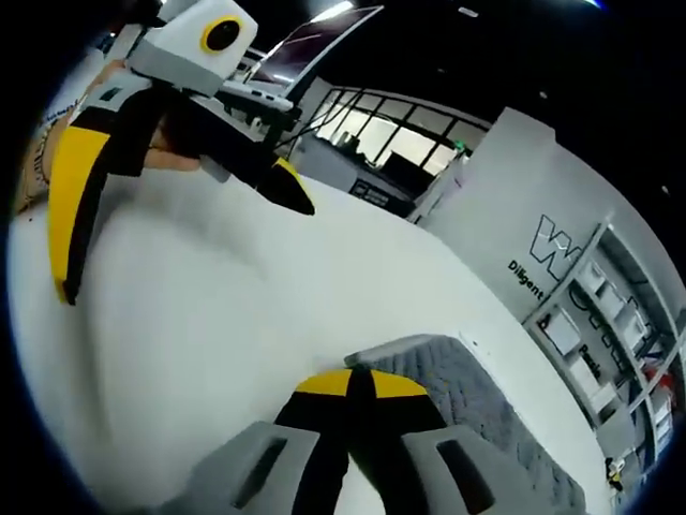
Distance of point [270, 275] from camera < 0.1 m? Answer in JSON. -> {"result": false}
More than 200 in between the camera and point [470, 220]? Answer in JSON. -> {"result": false}
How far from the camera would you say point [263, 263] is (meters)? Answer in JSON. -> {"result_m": 0.181}
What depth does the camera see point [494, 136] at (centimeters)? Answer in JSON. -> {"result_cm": 198.9}
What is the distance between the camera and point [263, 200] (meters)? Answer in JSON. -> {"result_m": 0.276}
